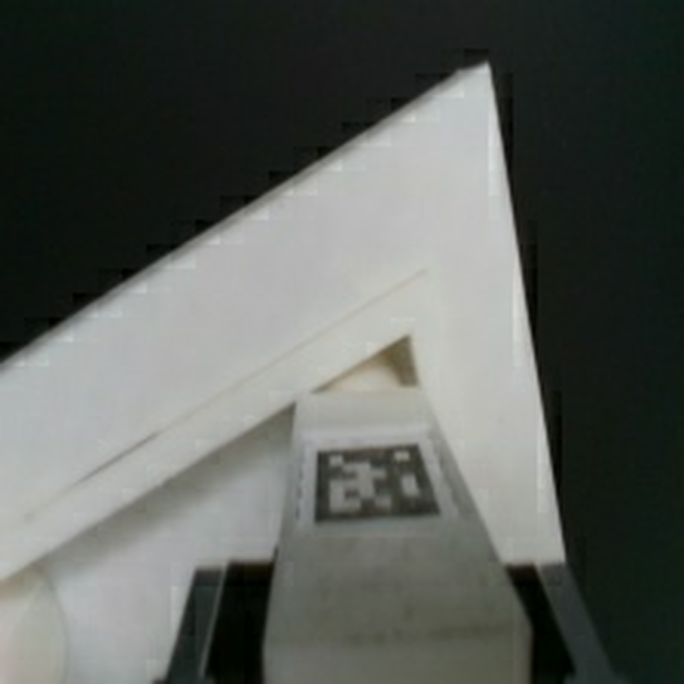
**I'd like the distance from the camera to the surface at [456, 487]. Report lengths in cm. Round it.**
Approximately 8 centimetres

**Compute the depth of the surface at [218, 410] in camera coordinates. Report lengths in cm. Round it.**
Approximately 11 centimetres

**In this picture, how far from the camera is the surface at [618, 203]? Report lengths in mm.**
Approximately 138 millimetres

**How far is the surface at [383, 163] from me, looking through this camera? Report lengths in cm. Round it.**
Approximately 11 centimetres

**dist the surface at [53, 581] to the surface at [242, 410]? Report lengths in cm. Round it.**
Approximately 8 centimetres

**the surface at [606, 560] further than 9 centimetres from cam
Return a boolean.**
True

